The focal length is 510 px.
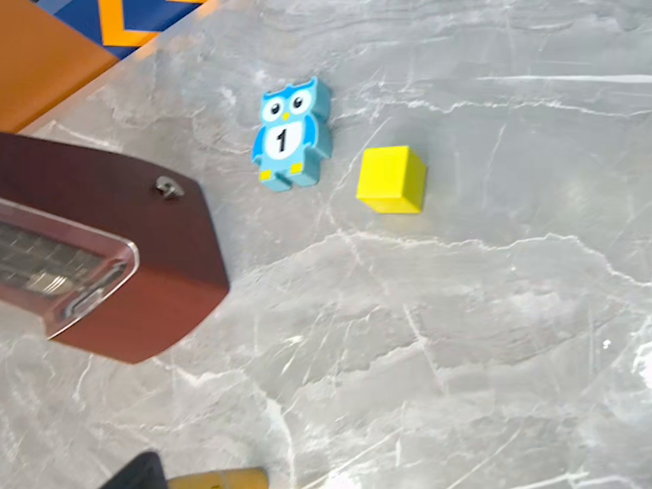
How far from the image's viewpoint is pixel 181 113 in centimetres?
45.0

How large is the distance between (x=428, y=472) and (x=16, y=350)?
1.207ft

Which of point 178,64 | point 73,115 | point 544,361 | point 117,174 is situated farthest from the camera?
point 73,115

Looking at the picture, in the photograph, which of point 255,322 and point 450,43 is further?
point 255,322

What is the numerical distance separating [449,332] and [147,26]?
1.418 ft

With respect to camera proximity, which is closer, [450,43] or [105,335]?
[450,43]

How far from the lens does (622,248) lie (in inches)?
9.19

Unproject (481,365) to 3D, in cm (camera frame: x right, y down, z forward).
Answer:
(8.2, 5.8, 26.1)

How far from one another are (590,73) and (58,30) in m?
0.485

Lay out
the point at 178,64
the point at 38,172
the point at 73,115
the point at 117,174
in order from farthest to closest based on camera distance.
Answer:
the point at 73,115 > the point at 178,64 > the point at 117,174 > the point at 38,172

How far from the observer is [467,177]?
0.290 m

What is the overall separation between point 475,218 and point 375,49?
0.147 metres

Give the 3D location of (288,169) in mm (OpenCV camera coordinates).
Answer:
(-22, -47, 343)

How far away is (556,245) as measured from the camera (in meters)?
0.253

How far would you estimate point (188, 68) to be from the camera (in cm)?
46.5

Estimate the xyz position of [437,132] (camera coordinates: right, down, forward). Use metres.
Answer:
(0.071, -0.067, 0.308)

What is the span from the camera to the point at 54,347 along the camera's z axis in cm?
45.2

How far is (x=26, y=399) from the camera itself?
1.484ft

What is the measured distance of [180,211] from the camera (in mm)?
371

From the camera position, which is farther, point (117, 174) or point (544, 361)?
point (117, 174)

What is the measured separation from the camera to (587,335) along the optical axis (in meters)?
0.235

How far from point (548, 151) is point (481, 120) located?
4.6 centimetres

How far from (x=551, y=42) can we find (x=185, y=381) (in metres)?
0.310
